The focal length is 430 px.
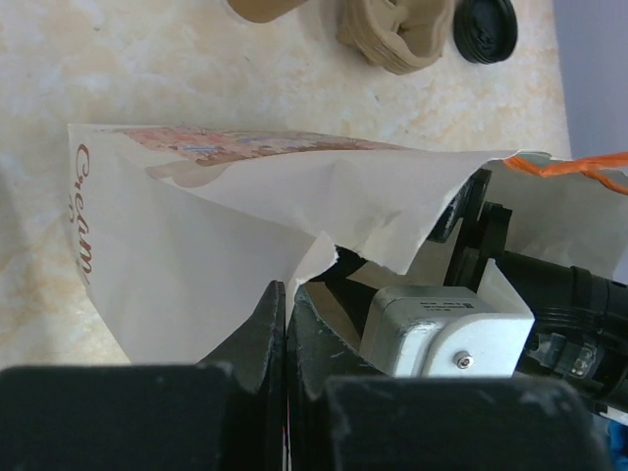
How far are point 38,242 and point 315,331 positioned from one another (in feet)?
0.973

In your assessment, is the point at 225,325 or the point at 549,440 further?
the point at 225,325

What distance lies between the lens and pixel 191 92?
0.364 meters

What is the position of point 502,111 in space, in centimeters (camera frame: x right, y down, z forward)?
(25.8, -17.1, 59.8)

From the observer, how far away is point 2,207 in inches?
11.53

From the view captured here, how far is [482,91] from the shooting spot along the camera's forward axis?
57.4 cm

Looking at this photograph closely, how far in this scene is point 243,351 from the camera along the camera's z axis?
8.3 cm

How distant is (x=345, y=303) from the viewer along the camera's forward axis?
0.925 feet

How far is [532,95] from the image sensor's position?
0.634 m

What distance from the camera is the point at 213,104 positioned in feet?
1.231

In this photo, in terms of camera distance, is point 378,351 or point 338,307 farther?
point 338,307

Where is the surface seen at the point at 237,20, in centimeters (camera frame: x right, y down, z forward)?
(-7.0, -19.8, 38.4)

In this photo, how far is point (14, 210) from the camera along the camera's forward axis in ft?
0.973

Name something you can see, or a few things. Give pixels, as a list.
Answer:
- thin printed paper bag [187,245]

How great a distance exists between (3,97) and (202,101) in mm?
150

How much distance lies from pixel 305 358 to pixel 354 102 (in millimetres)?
417

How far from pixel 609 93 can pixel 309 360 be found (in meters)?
0.804

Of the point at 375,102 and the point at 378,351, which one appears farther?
the point at 375,102
